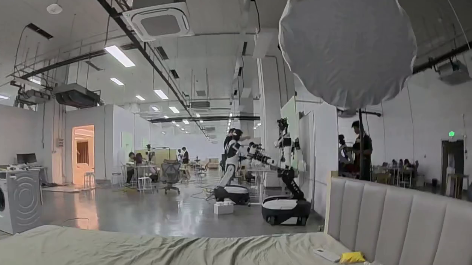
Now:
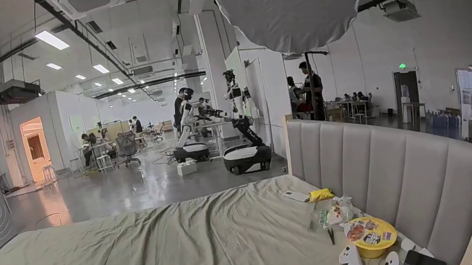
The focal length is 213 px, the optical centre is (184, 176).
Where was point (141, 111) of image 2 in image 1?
[191, 144]
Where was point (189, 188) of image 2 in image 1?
[221, 228]
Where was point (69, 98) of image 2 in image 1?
[124, 115]
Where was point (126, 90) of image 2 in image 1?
[181, 120]
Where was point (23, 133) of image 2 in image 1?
[74, 136]
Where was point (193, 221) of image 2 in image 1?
[217, 259]
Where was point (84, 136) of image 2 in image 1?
[131, 154]
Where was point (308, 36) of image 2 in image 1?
[364, 92]
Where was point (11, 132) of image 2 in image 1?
[63, 131]
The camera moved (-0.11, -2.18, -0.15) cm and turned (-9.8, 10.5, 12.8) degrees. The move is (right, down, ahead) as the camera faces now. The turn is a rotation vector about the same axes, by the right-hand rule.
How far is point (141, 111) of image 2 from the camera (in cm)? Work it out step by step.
In image 1: (191, 144)
Lens distortion: small
Without the rotation = (191, 144) rotated by (9.8, -10.5, -12.8) degrees = (139, 109)
Disparity in x = 139 - 141 = -2 px, too small to triangulate
Estimated depth: about 729.7 cm
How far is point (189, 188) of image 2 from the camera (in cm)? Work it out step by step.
In image 1: (221, 228)
Lens distortion: small
Without the rotation = (221, 228) rotated by (9.8, -10.5, -12.8) degrees = (188, 185)
Disparity in y = 185 - 188 = -3 px, too small to triangulate
Estimated depth: about 297.8 cm
